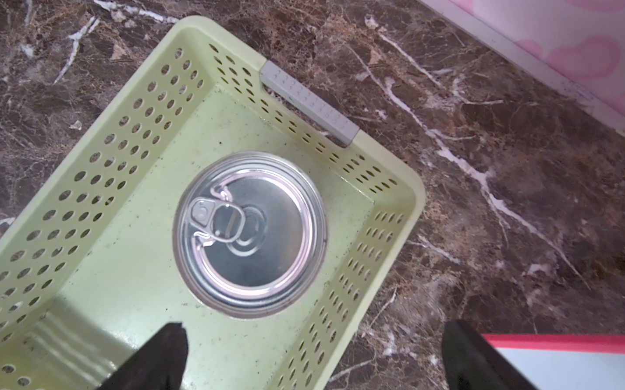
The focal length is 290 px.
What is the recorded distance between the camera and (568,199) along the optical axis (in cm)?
30.6

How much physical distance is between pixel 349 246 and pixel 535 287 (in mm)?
189

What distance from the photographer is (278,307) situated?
170 mm

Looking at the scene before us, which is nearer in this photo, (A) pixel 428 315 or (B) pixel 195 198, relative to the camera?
(B) pixel 195 198

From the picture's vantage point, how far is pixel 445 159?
0.971 feet

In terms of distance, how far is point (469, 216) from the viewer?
295 mm

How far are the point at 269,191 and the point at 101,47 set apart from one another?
0.242 metres

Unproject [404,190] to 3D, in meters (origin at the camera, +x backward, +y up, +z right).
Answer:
(-0.217, 0.004, 0.068)

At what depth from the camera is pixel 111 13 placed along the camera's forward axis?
0.902ft

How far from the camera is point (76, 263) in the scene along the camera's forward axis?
0.257 metres

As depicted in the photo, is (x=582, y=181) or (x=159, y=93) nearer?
(x=159, y=93)

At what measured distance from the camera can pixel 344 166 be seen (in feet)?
0.852

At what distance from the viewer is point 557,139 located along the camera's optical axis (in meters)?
0.309

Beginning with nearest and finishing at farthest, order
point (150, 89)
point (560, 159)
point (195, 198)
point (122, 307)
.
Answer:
point (195, 198), point (150, 89), point (122, 307), point (560, 159)

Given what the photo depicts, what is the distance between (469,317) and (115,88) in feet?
1.290

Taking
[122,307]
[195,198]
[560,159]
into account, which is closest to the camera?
[195,198]

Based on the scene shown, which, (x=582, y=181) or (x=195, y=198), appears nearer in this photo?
(x=195, y=198)

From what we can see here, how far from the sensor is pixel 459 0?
1.026 ft

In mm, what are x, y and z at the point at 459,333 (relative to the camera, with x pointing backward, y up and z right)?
(-93, -39, 45)

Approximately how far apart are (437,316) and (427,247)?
6.0 centimetres

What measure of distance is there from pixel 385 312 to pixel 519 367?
0.352 feet

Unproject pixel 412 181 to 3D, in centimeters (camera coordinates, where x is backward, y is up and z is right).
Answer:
(-20.7, 0.9, 7.0)

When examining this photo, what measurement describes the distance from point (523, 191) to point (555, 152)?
5.5 centimetres
